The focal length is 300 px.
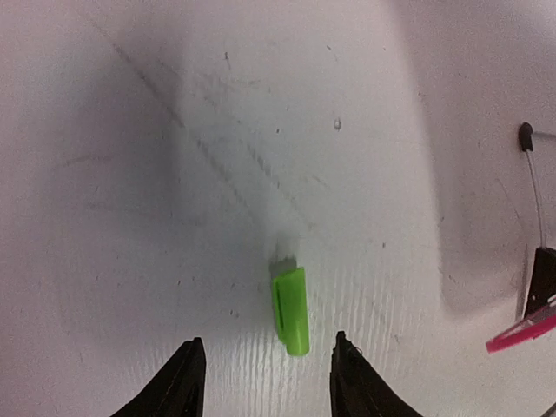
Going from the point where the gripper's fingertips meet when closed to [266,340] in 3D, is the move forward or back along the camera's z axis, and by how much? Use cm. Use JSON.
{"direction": "forward", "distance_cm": 4.2}

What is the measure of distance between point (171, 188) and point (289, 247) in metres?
0.060

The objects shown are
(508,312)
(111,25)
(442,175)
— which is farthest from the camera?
(508,312)

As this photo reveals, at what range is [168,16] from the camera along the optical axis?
0.126m

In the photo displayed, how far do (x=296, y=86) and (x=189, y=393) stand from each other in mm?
138

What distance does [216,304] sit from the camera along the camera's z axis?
0.432 ft

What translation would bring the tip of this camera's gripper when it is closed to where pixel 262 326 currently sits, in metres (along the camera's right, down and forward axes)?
(-0.004, 0.008, 0.042)

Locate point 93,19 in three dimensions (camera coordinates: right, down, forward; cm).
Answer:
(-9.5, -9.8, 11.8)

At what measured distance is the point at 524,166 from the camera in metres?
0.176

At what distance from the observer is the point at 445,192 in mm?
153

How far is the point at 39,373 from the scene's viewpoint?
4.26 inches

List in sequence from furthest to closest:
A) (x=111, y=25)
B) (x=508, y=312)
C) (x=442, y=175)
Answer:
(x=508, y=312) > (x=442, y=175) > (x=111, y=25)

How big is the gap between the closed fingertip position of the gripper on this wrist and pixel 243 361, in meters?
0.050

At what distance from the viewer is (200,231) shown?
130mm

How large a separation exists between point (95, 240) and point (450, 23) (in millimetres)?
262

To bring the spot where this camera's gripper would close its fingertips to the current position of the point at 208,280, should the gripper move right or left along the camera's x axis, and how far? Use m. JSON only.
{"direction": "left", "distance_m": 0.029}

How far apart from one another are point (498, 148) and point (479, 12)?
0.124 metres

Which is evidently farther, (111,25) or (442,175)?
(442,175)

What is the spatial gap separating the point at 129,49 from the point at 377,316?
0.631 ft

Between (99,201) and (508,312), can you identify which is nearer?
(99,201)

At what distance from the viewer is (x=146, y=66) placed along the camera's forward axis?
12.4 centimetres

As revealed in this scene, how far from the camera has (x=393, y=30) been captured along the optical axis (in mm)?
148

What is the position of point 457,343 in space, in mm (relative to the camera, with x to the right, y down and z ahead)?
(130, 98, 162)

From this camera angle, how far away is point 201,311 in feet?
0.427

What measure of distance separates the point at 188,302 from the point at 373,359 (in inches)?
4.17

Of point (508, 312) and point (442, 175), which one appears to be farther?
point (508, 312)

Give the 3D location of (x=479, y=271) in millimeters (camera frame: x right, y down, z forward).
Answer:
(140, 46, 162)
